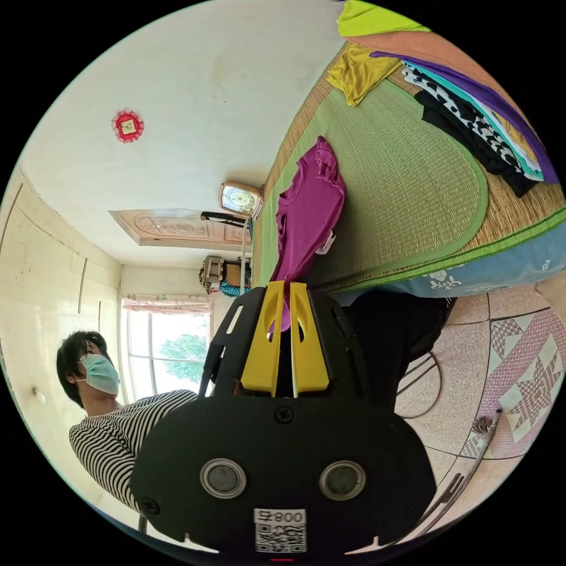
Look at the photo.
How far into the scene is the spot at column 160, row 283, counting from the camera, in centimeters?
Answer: Approx. 305.2 cm.
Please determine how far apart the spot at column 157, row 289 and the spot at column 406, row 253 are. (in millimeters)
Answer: Approx. 4101 mm.
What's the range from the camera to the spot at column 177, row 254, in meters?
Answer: Approx. 2.664 m.
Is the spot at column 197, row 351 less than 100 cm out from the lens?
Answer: Nope.
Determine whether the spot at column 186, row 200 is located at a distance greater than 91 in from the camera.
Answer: Nope.
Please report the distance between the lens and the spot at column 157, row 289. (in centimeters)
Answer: Approx. 302.3 cm.
